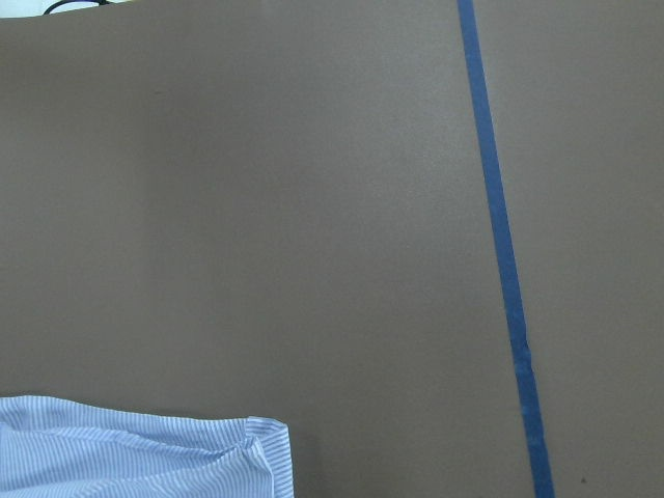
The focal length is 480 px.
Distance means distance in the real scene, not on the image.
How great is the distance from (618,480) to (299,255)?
21.3 centimetres

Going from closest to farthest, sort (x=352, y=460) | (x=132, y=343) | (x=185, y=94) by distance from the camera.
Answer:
(x=352, y=460), (x=132, y=343), (x=185, y=94)

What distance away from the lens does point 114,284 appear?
30.5 centimetres

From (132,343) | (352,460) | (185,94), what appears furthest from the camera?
(185,94)

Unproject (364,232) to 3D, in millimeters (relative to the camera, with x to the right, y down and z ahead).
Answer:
(19, -9, 297)

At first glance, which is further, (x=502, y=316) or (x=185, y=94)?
(x=185, y=94)

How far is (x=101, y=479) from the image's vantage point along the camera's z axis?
10.89 inches

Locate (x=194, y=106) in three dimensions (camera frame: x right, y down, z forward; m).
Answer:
(-0.096, -0.097, 0.331)

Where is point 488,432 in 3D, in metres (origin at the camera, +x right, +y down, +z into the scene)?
(0.085, 0.101, 0.263)

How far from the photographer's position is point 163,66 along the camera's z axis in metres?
0.34

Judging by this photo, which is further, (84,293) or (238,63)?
(238,63)

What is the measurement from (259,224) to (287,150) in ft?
0.17

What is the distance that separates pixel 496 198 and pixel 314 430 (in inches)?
6.88

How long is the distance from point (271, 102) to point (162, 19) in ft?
0.36

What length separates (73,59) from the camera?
1.150 ft

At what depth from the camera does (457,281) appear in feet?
0.93

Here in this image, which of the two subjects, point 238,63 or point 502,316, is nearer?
point 502,316

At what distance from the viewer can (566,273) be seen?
27.9 cm

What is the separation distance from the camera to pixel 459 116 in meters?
0.31

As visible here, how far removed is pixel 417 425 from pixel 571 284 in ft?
0.39

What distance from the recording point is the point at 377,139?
1.022ft

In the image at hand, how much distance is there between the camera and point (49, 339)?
0.987ft

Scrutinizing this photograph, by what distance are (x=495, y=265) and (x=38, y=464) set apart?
295 mm
